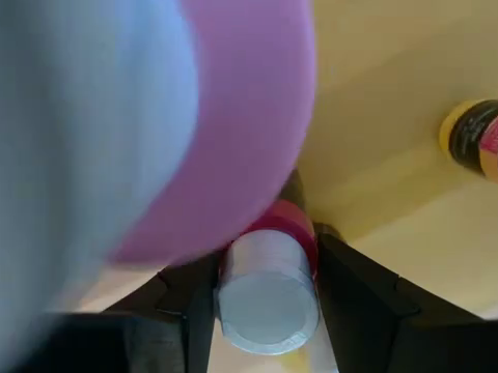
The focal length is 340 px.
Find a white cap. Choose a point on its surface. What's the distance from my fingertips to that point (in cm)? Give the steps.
Where the fingertips would meet: at (265, 248), depth ≈ 11.0 cm
White cap: at (267, 296), depth ≈ 8.2 cm
Ahead = object depth - fingertip depth = 8.2 - 11.0 = -2.8 cm
Right of the fingertips ≈ -0.2 cm
Down from the fingertips ≈ 0.7 cm
Distance = √(ahead² + right² + down²) = √((-2.8)² + (-0.2)² + 0.7²) = 2.9 cm
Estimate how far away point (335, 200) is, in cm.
18.3
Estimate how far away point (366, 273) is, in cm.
7.6
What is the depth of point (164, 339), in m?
0.049
